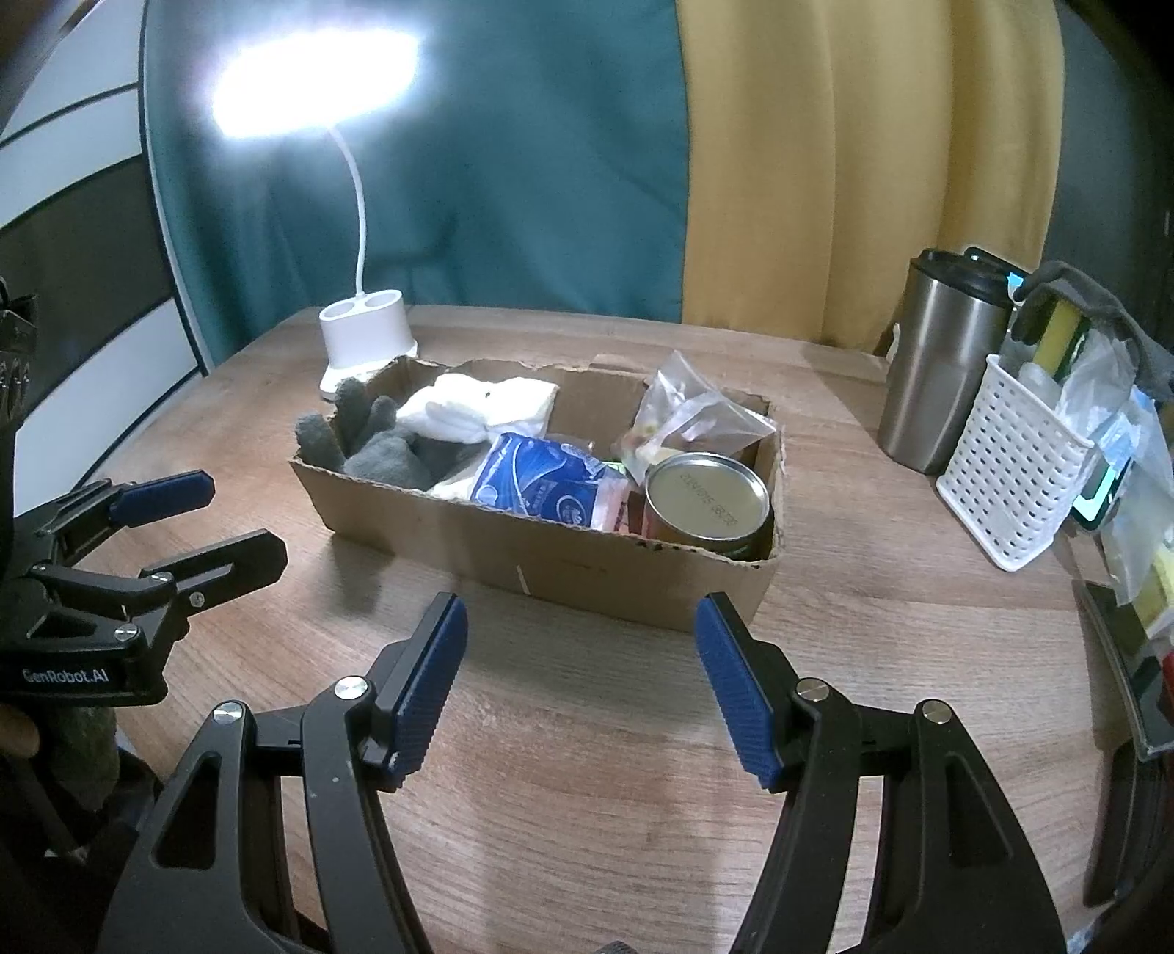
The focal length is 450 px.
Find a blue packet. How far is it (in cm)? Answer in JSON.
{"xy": [544, 478], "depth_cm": 21.7}
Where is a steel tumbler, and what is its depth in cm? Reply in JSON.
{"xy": [940, 360], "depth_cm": 23.0}
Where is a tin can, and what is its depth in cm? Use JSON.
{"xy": [709, 507], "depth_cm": 18.5}
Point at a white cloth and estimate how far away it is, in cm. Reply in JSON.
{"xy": [478, 412], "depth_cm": 25.1}
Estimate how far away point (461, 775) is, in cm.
16.0
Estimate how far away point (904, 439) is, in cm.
28.3
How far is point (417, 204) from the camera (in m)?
0.454
